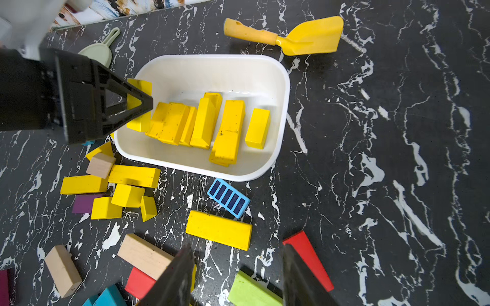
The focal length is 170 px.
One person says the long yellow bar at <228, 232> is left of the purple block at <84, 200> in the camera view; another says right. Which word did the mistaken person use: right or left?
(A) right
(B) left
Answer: (B)
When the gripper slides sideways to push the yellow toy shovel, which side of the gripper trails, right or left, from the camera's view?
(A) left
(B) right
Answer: (A)
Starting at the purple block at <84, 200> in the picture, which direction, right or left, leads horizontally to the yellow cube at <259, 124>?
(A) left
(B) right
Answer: (B)
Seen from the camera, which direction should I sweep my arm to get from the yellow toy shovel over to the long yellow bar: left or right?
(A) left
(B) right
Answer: (A)
